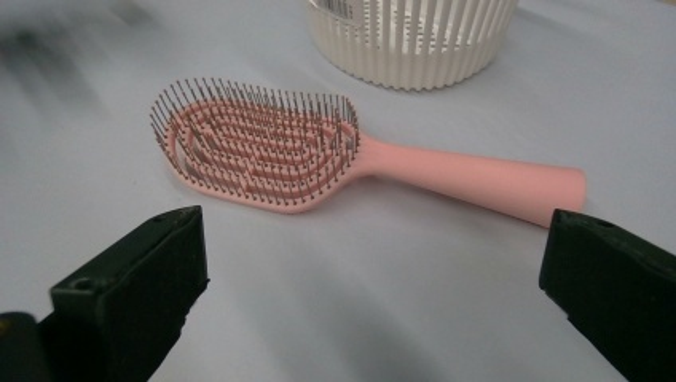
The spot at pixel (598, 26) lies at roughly 263 mm from the camera.
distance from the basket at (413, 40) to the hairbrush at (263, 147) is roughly 107 mm
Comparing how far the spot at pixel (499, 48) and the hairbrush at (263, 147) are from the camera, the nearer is the hairbrush at (263, 147).
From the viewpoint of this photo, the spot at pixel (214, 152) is 204 mm away.
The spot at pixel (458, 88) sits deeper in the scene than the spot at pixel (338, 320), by 80 mm.
